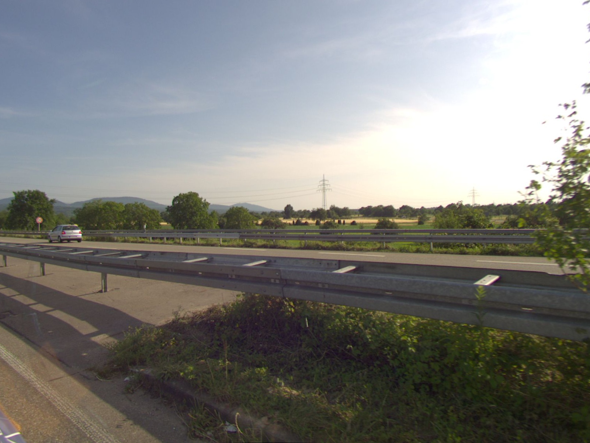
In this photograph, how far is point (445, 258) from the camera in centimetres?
1366

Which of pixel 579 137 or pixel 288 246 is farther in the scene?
pixel 288 246

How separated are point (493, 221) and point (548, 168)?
1918 cm

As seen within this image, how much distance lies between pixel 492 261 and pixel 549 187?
1018 centimetres

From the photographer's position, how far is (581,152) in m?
2.55

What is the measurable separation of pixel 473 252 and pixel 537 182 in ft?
46.0

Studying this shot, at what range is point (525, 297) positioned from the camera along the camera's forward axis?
98.5 inches

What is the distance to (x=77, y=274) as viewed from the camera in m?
9.78

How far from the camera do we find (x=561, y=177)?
2.65 metres

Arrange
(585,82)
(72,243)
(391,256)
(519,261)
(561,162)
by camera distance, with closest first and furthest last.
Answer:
(585,82), (561,162), (519,261), (391,256), (72,243)

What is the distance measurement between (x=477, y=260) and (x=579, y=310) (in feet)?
35.4

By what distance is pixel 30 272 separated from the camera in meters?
10.9

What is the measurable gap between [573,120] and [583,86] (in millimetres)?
411

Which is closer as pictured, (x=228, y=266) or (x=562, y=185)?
(x=562, y=185)

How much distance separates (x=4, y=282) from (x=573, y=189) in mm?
12040

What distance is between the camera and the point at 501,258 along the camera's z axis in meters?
13.1

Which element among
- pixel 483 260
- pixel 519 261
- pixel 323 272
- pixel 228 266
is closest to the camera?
pixel 323 272

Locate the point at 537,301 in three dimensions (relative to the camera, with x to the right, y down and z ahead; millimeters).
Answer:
(1546, 501, 2459)

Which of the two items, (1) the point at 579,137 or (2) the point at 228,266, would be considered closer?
(1) the point at 579,137

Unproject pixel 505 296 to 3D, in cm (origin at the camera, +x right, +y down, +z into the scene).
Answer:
(142, 50, 258)

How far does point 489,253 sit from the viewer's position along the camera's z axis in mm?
14791

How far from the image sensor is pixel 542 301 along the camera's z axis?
8.00 ft

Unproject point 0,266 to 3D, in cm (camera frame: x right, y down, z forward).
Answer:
(-1100, 163, 1313)
